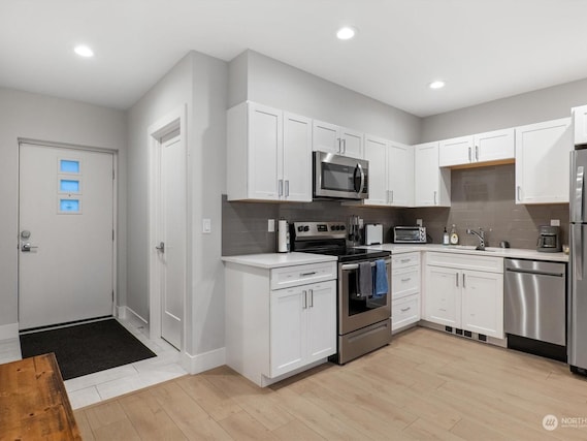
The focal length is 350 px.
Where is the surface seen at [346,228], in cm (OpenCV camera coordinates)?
(60, 9, 399)

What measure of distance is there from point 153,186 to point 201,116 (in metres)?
1.18

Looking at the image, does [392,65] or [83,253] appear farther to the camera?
[83,253]

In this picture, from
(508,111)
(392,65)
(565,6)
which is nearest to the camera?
(565,6)

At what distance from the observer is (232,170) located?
9.84 ft

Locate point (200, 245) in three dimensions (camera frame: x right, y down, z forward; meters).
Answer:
(-0.78, 0.21, 2.91)

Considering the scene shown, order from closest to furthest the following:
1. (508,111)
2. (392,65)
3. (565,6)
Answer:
(565,6) → (392,65) → (508,111)

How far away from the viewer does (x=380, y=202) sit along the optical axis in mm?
4097

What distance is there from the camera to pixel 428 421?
2.22 m

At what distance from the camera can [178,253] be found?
10.9ft

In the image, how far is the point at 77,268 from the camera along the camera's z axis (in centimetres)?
424

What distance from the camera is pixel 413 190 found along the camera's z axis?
4.60 metres

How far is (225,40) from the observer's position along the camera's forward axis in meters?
2.80

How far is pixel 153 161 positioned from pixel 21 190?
1572 mm

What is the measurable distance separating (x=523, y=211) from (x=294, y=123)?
2.79 m

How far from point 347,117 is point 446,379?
2.72m

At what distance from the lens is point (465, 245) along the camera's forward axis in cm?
442

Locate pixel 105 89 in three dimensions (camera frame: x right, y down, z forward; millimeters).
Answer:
(-2046, -1426, 3759)

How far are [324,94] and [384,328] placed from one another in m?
2.45

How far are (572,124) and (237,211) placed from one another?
3081 mm

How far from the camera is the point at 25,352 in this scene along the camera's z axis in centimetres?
328

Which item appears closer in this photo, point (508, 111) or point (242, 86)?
point (242, 86)

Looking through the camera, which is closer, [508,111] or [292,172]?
[292,172]
